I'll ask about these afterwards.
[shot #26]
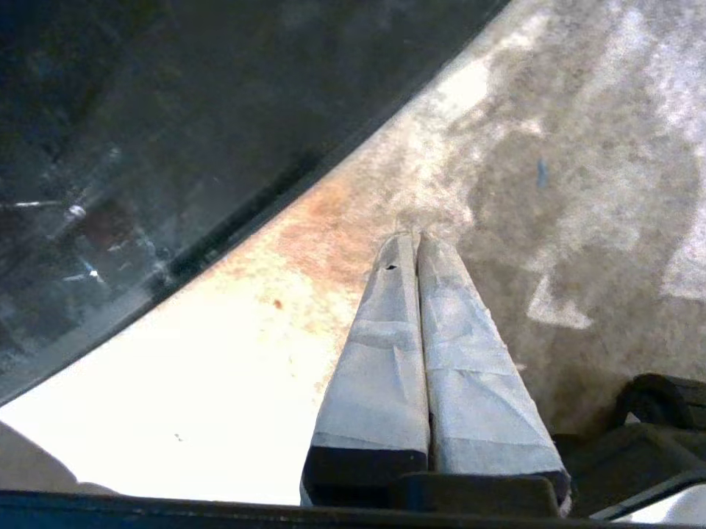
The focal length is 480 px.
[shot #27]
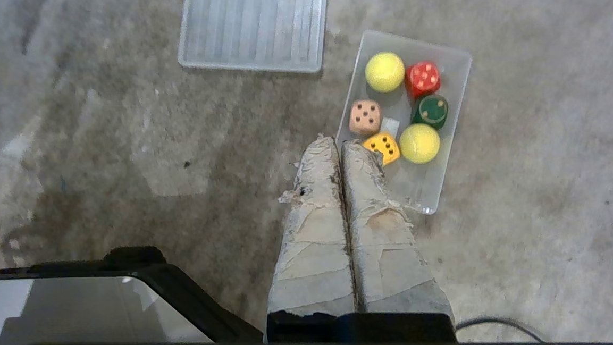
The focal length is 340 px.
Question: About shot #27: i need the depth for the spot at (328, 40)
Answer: Approx. 64.3 centimeters.

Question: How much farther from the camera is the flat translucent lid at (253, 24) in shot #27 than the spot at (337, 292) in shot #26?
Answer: 10.6 centimeters.

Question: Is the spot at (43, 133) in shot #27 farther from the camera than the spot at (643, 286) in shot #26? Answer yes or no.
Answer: Yes.

